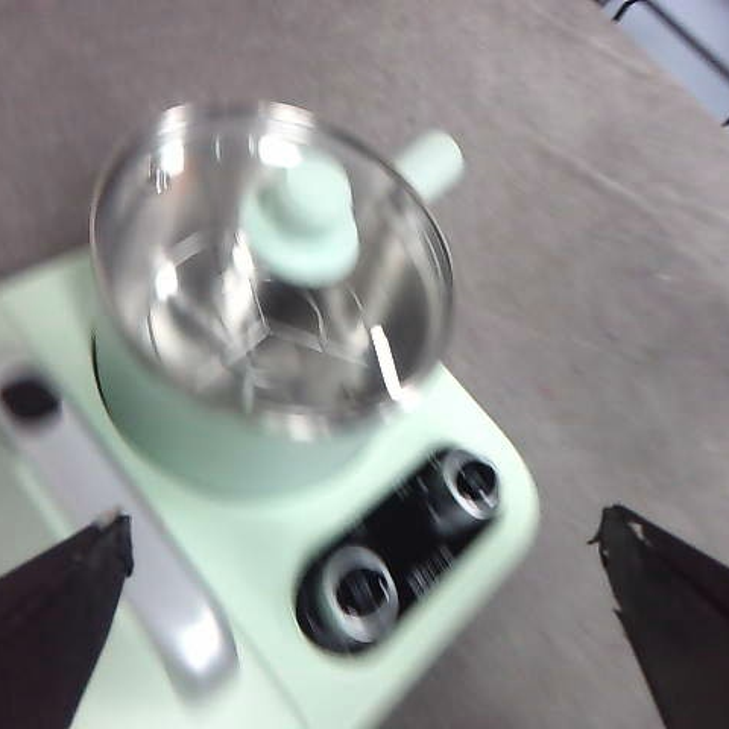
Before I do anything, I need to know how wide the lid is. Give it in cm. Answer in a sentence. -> The estimated width of the lid is 15.4 cm.
